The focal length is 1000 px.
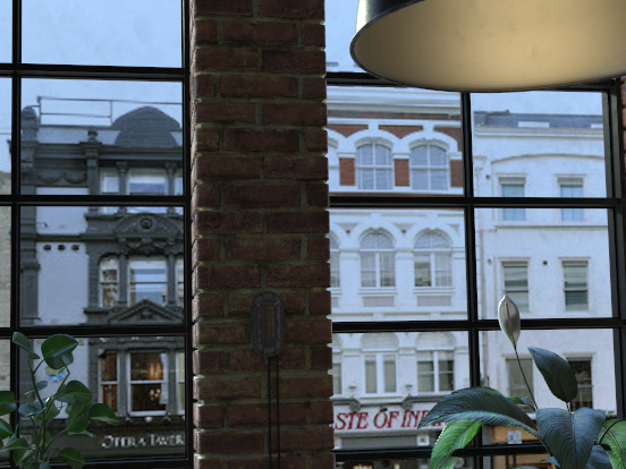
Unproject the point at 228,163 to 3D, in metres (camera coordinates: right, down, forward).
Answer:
(-0.20, -0.17, 2.39)

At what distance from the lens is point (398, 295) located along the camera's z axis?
8.91 ft

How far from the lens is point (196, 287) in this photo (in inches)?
93.2

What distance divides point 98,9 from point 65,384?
3.28 ft

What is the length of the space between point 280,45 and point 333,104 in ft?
1.14

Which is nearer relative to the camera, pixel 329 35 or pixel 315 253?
pixel 315 253

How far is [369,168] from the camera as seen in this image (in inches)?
108

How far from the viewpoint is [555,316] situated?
278 centimetres

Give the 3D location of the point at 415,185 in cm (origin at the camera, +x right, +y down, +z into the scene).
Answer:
(28, -14, 277)

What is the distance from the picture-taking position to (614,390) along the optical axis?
2.78m

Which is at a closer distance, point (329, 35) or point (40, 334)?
point (40, 334)

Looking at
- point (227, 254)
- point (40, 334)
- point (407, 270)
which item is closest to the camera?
point (227, 254)

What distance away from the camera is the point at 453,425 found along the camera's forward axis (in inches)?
101

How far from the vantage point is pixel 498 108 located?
2.83 meters

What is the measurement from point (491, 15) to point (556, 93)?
3.94 feet

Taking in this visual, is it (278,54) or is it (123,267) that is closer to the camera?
(278,54)

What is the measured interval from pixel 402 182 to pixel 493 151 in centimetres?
28

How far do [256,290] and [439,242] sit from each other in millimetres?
624

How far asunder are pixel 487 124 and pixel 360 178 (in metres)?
0.40

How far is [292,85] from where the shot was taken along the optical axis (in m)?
2.44

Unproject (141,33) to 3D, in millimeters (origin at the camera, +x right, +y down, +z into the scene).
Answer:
(-460, -536, 2694)

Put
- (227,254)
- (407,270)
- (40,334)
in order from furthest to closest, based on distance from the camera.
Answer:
1. (407,270)
2. (40,334)
3. (227,254)

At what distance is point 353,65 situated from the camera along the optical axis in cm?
278
